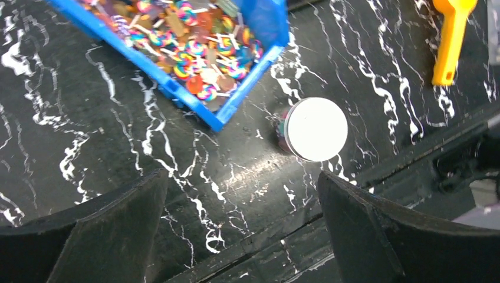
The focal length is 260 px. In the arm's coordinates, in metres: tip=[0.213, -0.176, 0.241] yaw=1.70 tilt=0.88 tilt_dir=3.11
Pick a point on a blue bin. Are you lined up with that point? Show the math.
Blue bin: pixel (263, 12)
Going straight down, the gripper lands at: (214, 154)
Error right in the picture: about 0.050 m
Error up in the picture: about 0.168 m
Picture right, in the arm's axes = (cos(yaw), sin(yaw)) = (cos(1.70), sin(1.70)) = (-0.129, 0.992)
Picture up, in the arm's axes = (-sin(yaw), cos(yaw)) = (-0.992, -0.129)
Move = error right * picture right + error up * picture up = 0.050 * (-0.129, 0.992) + 0.168 * (-0.992, -0.129) = (-0.173, 0.028) m
Goal = tip + move = (0.213, -0.176) + (-0.173, 0.028) = (0.040, -0.148) m
Distance to move = sqrt((-0.173)^2 + 0.028^2) = 0.175 m
Lined up (within 0.02 m)? 0.175 >= 0.02, so no
